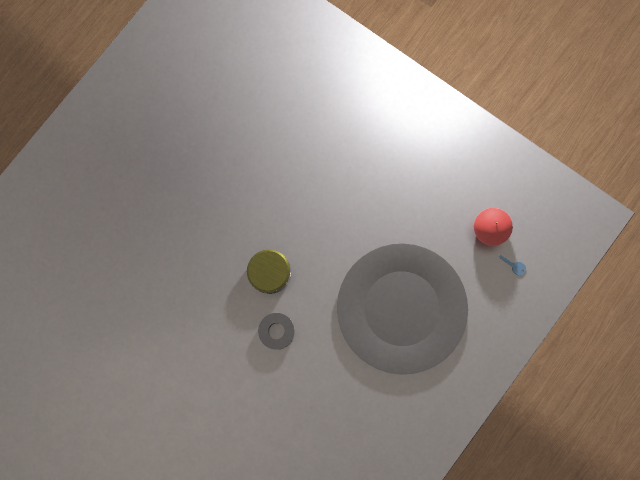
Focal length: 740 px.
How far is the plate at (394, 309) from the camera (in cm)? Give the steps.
True span ~ 25.1 cm
Edge pixels: (337, 309), (467, 309)
Span in the image = 467 - 337 = 130 px
Distance from the camera = focal length * true span / span in the image = 740 * 25.1 / 130 = 142.9 cm
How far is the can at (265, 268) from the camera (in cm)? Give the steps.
True span ~ 8.6 cm
Edge pixels: (253, 256), (284, 287)
Span in the image = sqrt((284 - 253)**2 + (287 - 256)**2) = 44 px
Distance from the camera = focal length * true span / span in the image = 740 * 8.6 / 44 = 144.6 cm
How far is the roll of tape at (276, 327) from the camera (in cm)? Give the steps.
True span ~ 6.9 cm
Edge pixels: (276, 313), (276, 349)
Span in the image = 349 - 313 = 36 px
Distance from the camera = focal length * true span / span in the image = 740 * 6.9 / 36 = 141.8 cm
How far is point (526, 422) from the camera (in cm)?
215.7
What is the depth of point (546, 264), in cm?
144.0
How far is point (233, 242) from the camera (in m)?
1.480
